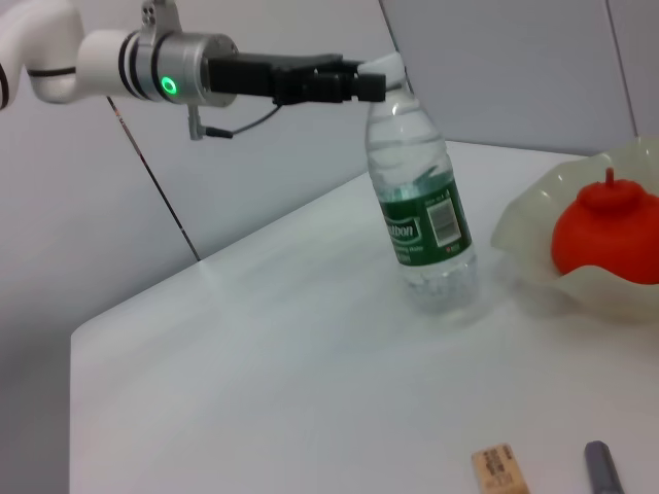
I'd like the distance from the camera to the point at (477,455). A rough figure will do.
Its depth is about 35 cm.

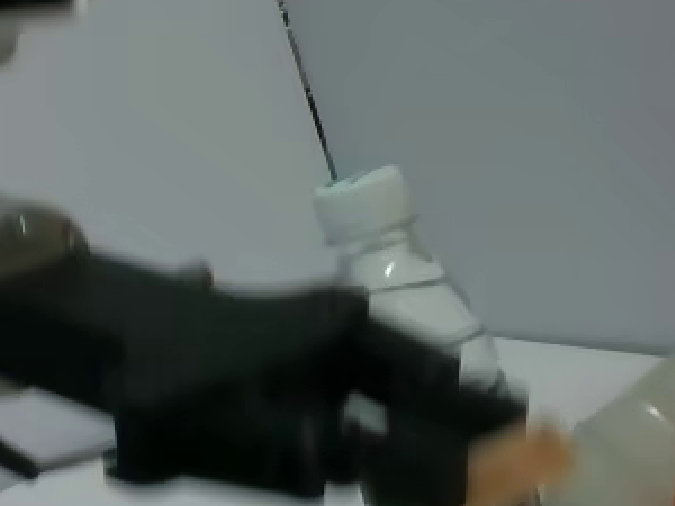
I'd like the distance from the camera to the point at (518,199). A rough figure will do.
Its depth is about 82 cm.

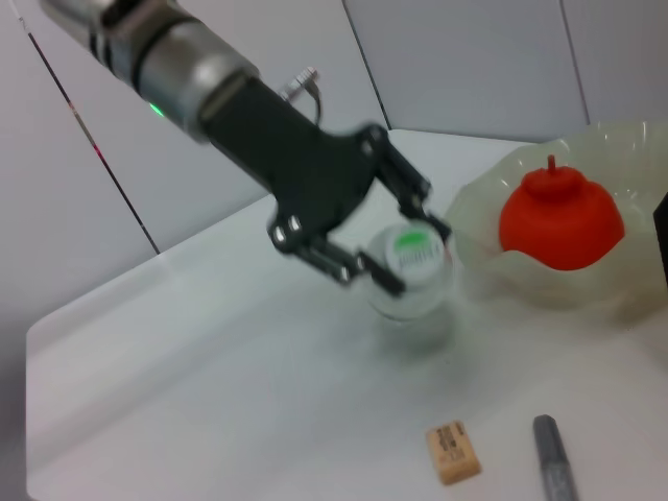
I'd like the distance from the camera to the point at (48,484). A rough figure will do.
Its depth is about 49 cm.

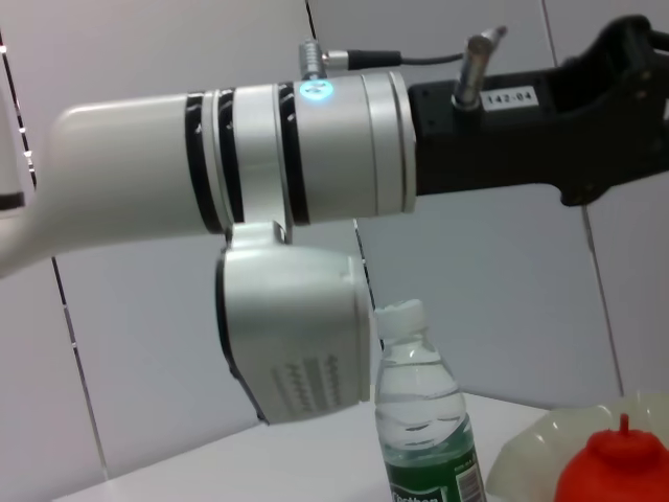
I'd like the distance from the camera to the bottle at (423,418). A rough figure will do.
Its depth is about 39 cm.

